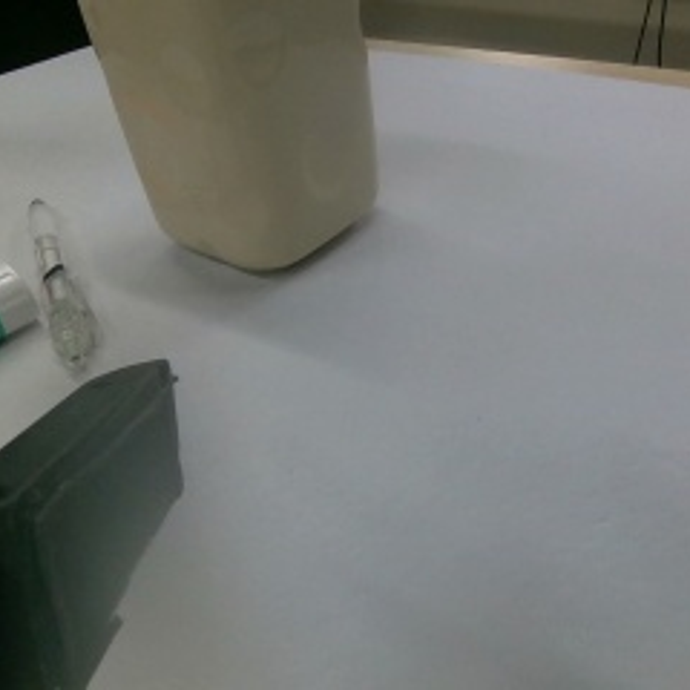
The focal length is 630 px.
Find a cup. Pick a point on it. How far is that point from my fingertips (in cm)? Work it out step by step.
Where the fingertips would meet: pixel (445, 380), depth ~ 11.2 cm
Cup: pixel (240, 122), depth ~ 20.6 cm
Forward = object depth - fingertip depth = 20.6 - 11.2 = 9.4 cm
Right of the fingertips ~ -6.0 cm
Down from the fingertips ~ -8.0 cm
Distance = sqrt(forward**2 + right**2 + down**2) = sqrt(9.4**2 + (-6.0)**2 + (-8.0)**2) = 13.7 cm
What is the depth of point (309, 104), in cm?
22.2
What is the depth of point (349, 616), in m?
0.141
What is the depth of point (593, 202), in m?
0.280
